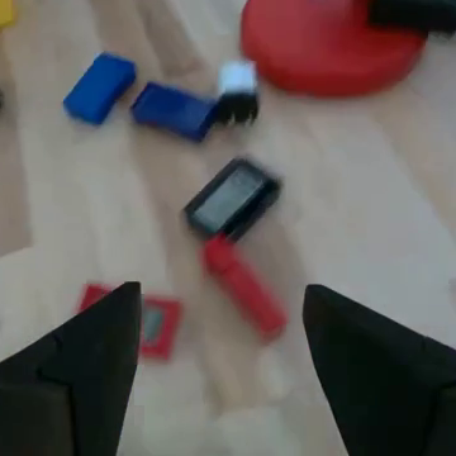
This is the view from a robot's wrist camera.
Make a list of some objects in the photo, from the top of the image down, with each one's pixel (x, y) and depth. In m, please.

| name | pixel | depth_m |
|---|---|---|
| red plate | [310, 47] | 0.311 |
| blue block | [109, 76] | 0.342 |
| black and white plug | [237, 103] | 0.300 |
| blue block | [181, 113] | 0.314 |
| black digital timer | [229, 204] | 0.276 |
| red cylindrical object | [251, 297] | 0.222 |
| red plate | [161, 347] | 0.237 |

